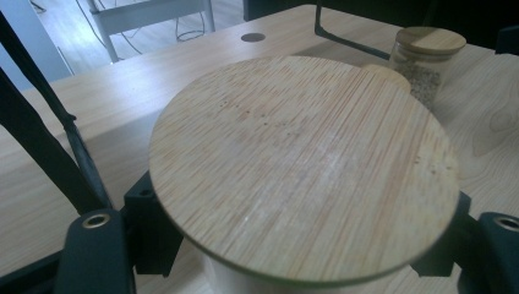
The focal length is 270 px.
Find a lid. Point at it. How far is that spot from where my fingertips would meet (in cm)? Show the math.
Where the fingertips would meet: at (283, 162), depth ≈ 11.2 cm
Lid: at (426, 39), depth ≈ 28.5 cm
Forward = object depth − fingertip depth = 28.5 − 11.2 = 17.3 cm
Right of the fingertips ≈ 17.2 cm
Down from the fingertips ≈ -12.2 cm
Total distance = √(forward² + right² + down²) = √(17.3² + 17.2² + (-12.2)²) = 27.3 cm
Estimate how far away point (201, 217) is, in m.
0.058
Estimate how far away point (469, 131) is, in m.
0.297
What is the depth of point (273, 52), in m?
0.473
